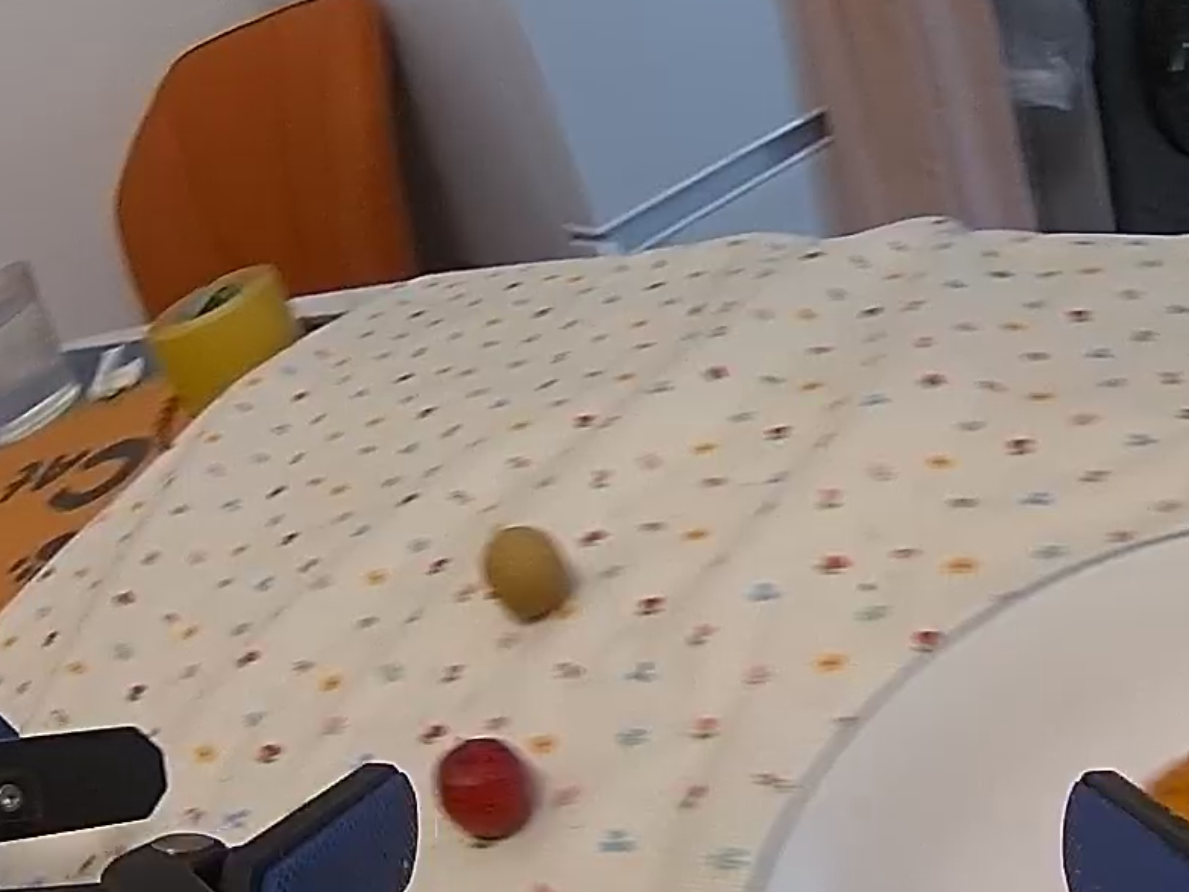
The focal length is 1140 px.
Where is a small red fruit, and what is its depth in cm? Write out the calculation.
Position in the image: (487, 785)
Opposite edges: (448, 750), (523, 826)
Size in the image = √((523 − 448)² + (826 − 750)²) = 107 px
Real size ≈ 2.6 cm
Distance from the camera = focal length × real size ÷ size in the image = 1140 × 2.6 ÷ 107 = 27.7 cm
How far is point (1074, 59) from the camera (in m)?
1.380
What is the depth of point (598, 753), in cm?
28.1
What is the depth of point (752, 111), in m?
1.127
